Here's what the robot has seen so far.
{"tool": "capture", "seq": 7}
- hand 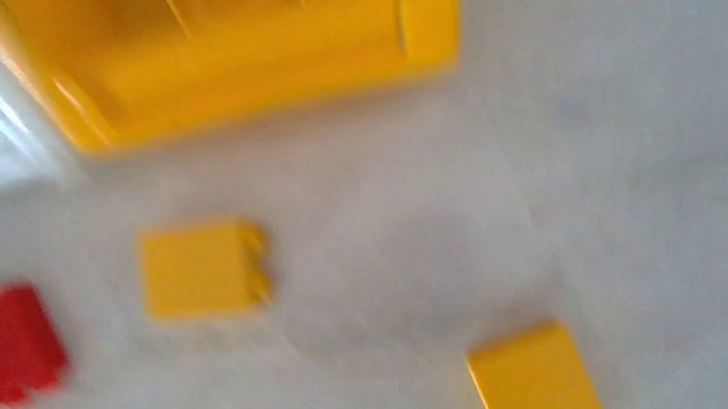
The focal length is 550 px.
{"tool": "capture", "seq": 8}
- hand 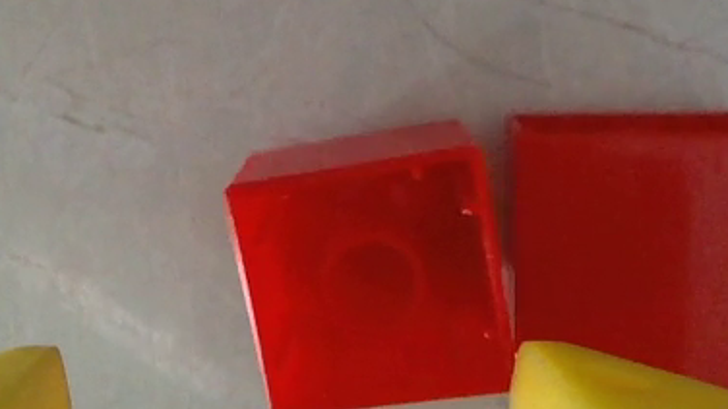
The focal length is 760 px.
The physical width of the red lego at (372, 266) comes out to 3.2 cm.
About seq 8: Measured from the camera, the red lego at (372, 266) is 9.6 cm away.
